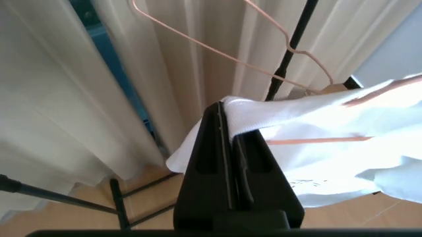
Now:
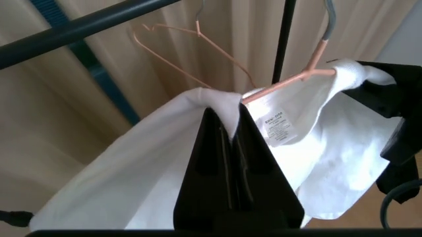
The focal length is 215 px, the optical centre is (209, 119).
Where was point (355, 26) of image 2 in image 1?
[366, 15]
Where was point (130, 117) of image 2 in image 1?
[123, 82]
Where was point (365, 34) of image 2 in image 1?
[372, 25]
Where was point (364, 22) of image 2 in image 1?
[375, 11]
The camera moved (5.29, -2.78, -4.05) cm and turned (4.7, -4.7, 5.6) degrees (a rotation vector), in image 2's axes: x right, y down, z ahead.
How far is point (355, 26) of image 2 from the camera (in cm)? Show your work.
In image 1: (366, 15)
Lens distortion: small
Without the rotation = (366, 15) rotated by (-4.7, 4.7, -5.6) degrees = (377, 14)
Disparity in x = 377 - 355 = 22 px
Pixels from centre = 377 - 209 = 168 px
Depth = (focal length · move right - pixels from centre · move ahead) / disparity = (215 · 5.29 - 168 · (-4.05)) / 22 = (1137.35 - (-680.4)) / 22 = 1817.75 / 22 = 82.6 cm
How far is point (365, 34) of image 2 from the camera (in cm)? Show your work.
In image 1: (372, 25)
Lens distortion: small
Without the rotation = (372, 25) rotated by (-4.7, 4.7, -5.6) degrees = (385, 23)
Disparity in x = 385 - 365 = 20 px
Pixels from centre = 385 - 209 = 176 px
Depth = (focal length · move right - pixels from centre · move ahead) / disparity = (215 · 5.29 - 176 · (-4.05)) / 20 = (1137.35 - (-712.8)) / 20 = 1850.15 / 20 = 92.5 cm
